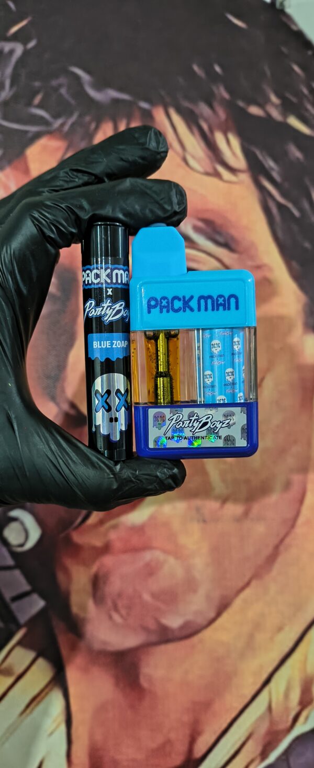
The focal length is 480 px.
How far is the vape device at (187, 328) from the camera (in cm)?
16.9
